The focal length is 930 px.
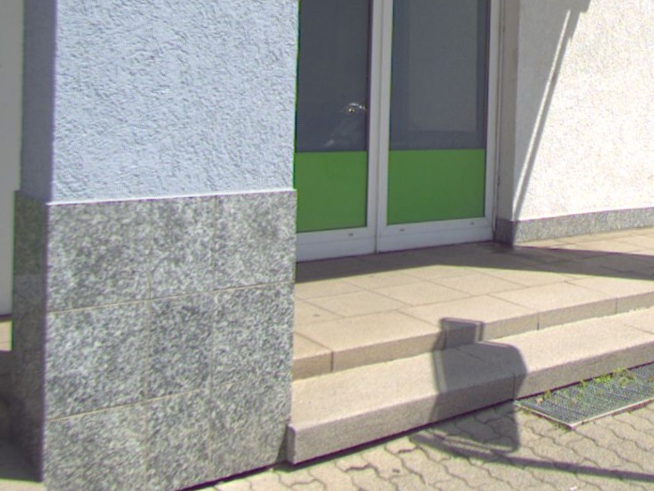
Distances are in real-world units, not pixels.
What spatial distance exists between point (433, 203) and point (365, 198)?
555mm

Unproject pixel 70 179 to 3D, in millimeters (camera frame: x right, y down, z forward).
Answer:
(-740, -194, 2921)

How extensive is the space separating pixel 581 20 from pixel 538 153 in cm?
102

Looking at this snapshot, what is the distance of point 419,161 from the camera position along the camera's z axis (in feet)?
19.8

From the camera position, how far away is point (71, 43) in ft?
9.29

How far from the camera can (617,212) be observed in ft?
22.5

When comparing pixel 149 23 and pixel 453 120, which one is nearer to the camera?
pixel 149 23

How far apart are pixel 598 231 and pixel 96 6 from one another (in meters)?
4.77

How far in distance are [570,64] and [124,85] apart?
169 inches

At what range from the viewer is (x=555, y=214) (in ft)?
21.3

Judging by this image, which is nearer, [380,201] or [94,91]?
[94,91]

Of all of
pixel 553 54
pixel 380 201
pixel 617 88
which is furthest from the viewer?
pixel 617 88

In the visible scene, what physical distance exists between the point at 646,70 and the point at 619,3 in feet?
1.98

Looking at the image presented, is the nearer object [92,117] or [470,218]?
[92,117]

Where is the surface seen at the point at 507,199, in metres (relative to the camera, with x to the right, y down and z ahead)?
(1.25, -0.29, 6.39)

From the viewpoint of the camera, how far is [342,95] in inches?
222

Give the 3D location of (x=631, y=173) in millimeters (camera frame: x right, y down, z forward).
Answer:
(2356, -518, 6974)

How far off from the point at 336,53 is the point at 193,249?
55.2 inches

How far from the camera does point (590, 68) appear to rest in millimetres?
6556

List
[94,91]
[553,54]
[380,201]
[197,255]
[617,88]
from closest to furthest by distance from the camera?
[94,91] → [197,255] → [380,201] → [553,54] → [617,88]

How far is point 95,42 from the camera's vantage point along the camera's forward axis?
2875 millimetres

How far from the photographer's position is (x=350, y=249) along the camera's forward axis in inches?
230

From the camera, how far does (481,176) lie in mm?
6324
